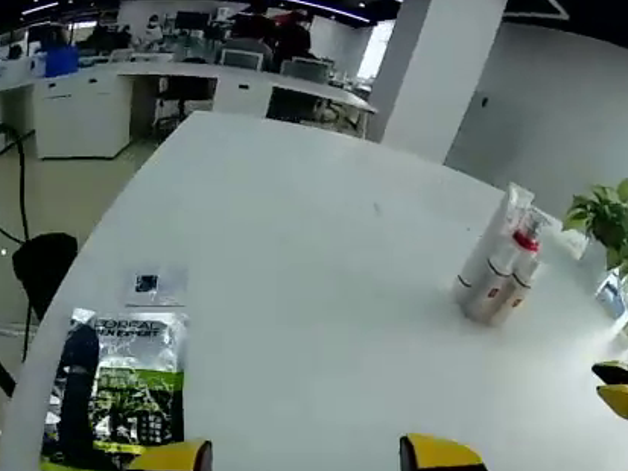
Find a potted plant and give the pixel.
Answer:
(615,222)

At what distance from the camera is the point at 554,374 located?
34.2 cm

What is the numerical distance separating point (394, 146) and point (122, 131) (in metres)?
2.331

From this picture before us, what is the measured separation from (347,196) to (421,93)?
241.1 cm

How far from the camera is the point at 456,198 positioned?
85.9 cm

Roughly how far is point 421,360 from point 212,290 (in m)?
0.232

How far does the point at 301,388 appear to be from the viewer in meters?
0.245

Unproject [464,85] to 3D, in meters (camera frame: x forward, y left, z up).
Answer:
(2.475, -1.348, 1.420)

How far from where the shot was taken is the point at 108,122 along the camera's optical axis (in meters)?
2.019

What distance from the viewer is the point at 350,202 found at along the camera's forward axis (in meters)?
0.588

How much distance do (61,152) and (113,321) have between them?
2.712 meters

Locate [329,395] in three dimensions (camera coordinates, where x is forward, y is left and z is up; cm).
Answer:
(24.5, -1.4, -13.3)

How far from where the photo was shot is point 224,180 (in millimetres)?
540

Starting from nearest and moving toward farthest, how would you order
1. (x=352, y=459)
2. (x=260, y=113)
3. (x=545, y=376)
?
1. (x=352, y=459)
2. (x=545, y=376)
3. (x=260, y=113)

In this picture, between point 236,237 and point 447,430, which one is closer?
point 447,430

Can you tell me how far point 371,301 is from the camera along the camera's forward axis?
0.367 meters

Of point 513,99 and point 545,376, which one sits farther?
point 513,99

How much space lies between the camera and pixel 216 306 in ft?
0.979
